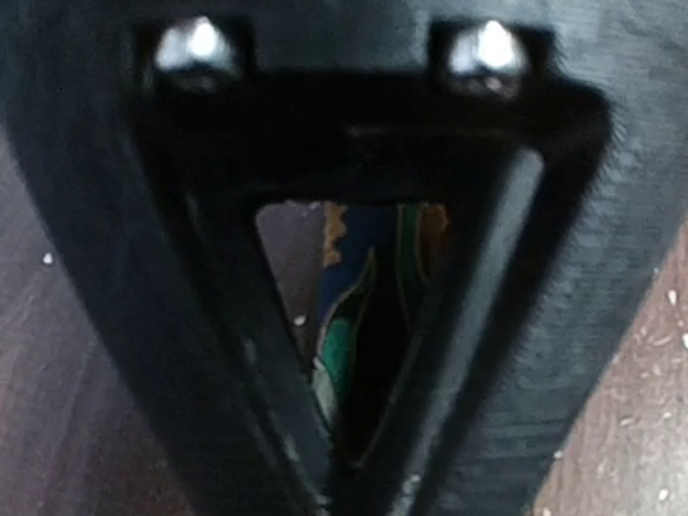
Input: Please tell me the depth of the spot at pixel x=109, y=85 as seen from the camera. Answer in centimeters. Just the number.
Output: 4.3
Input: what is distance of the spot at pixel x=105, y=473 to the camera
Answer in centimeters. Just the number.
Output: 12.0
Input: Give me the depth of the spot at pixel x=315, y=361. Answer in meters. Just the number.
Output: 0.126
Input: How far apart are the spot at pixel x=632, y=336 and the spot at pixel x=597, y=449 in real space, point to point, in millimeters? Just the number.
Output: 28
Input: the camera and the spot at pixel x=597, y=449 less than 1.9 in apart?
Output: no
